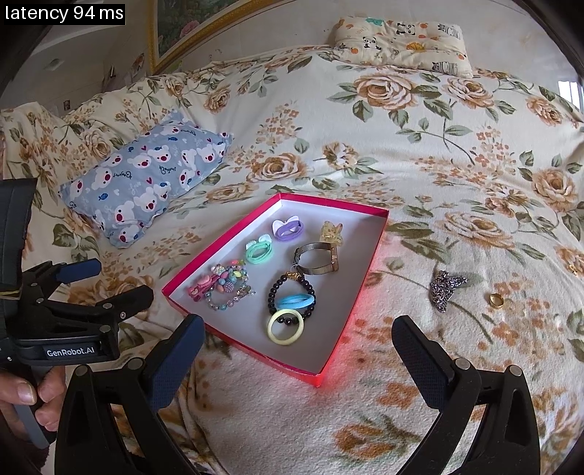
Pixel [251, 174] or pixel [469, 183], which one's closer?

Pixel [469, 183]

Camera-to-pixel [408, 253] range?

11.8 inches

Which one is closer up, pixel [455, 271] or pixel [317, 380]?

Pixel [317, 380]

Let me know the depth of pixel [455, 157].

17.4 inches

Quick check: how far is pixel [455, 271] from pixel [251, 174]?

23.5 inches

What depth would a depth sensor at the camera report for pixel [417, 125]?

18.4 inches

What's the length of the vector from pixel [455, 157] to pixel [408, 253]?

14.9 inches

